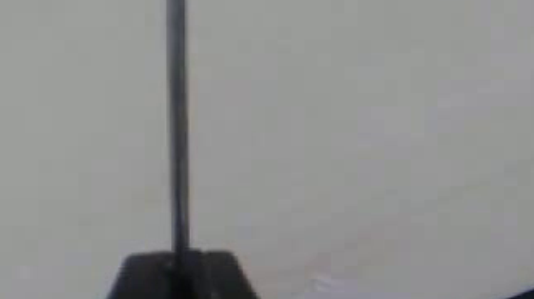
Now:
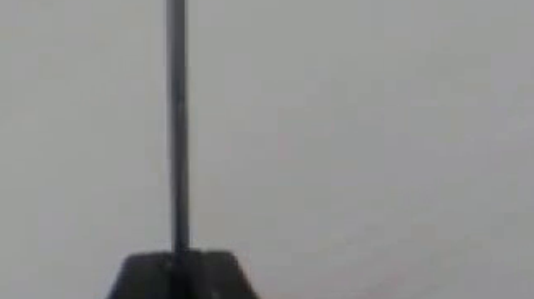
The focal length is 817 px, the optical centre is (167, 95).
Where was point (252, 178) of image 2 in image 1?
[202, 145]
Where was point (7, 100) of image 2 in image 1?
out of view
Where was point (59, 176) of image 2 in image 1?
[7, 139]
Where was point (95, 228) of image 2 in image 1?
[44, 192]
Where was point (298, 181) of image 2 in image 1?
[248, 149]
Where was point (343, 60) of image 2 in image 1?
[297, 29]
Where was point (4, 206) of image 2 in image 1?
out of view
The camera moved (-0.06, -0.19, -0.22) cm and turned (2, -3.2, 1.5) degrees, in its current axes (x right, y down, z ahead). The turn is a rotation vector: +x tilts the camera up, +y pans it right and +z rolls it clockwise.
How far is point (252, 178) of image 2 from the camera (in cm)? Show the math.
Same point in image 1: (202, 145)
Lens distortion: small
Corrected for the turn = (202, 145) rotated by (-2, 3.2, -1.5) degrees = (250, 172)
Disparity in y = 172 - 178 = -6 px, too small to triangulate
Depth: about 23.8 cm
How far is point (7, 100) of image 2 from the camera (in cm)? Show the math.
Same point in image 1: out of view, so can't triangulate
Depth: about 24.4 cm
